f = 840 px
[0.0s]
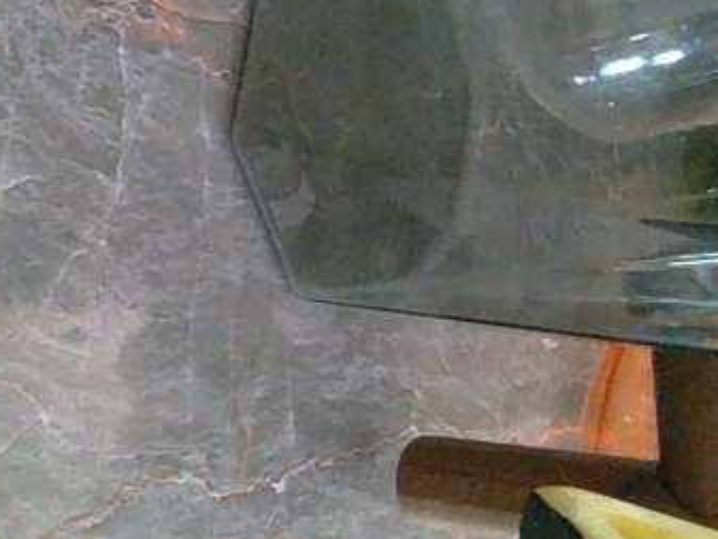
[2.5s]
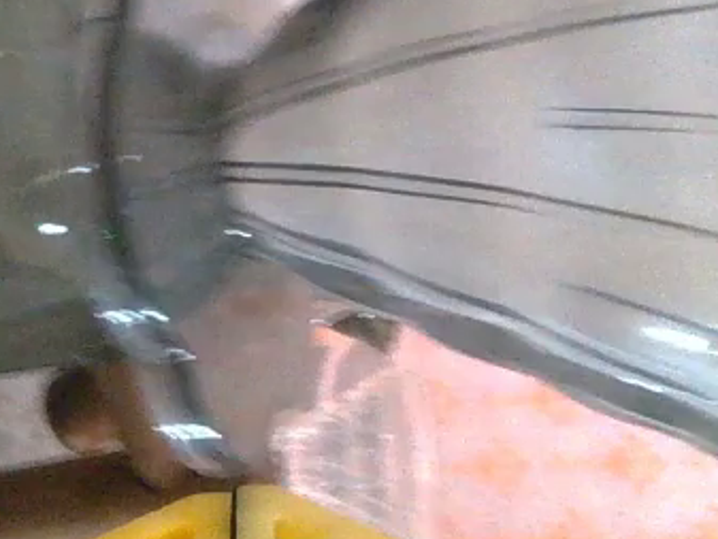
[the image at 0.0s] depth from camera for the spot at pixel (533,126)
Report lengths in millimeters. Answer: It's roughly 126 millimeters from the lens.
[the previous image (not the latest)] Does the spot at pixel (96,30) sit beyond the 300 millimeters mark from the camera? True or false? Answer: false
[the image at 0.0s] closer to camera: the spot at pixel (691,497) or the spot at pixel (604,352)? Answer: I'd say the spot at pixel (691,497).
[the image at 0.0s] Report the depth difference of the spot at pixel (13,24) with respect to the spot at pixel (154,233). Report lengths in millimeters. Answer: Roughly -26 millimeters.
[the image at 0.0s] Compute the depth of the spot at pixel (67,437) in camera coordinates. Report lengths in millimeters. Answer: The depth is 135 millimeters.
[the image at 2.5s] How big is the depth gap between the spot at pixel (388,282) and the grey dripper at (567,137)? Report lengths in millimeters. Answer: About 24 millimeters further away.
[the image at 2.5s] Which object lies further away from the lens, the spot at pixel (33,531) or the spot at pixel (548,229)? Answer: The spot at pixel (33,531) is more distant.
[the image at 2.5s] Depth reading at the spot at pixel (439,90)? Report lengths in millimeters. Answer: Its depth is about 100 millimeters.
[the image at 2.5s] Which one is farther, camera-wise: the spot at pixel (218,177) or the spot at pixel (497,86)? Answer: It would be the spot at pixel (218,177).
